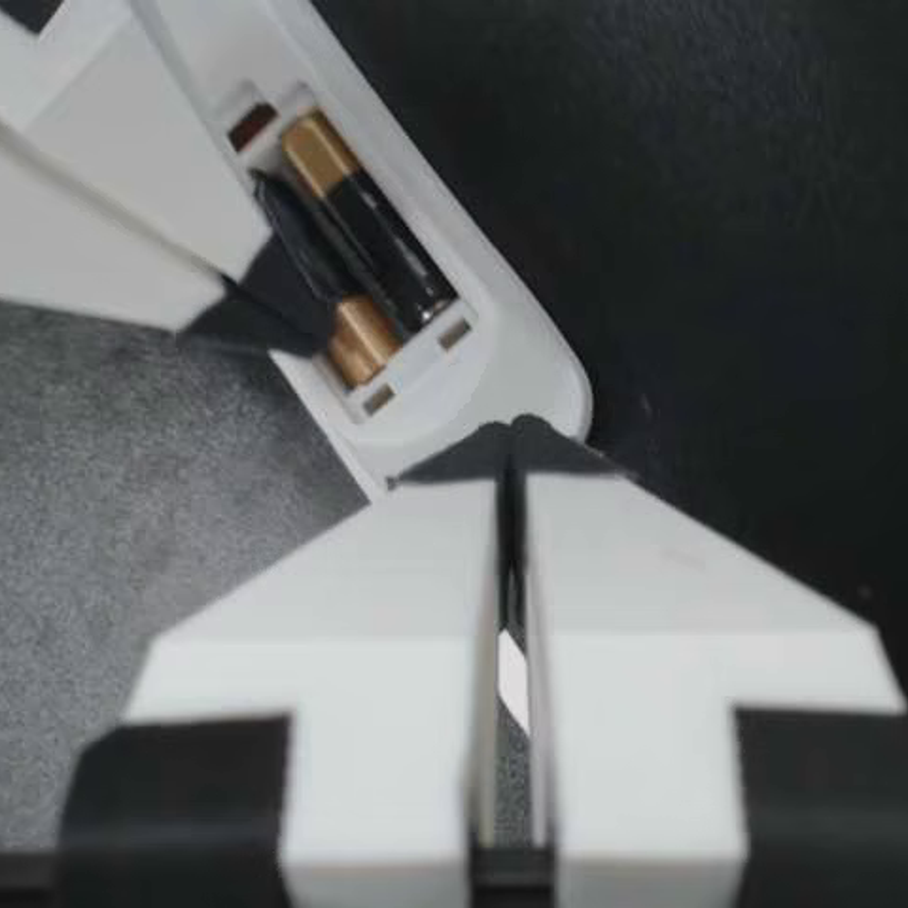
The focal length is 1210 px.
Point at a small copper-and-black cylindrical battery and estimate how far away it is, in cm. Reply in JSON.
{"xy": [324, 161], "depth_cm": 23.9}
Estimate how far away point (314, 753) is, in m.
0.061
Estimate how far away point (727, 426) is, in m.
0.235
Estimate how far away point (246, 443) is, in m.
0.269
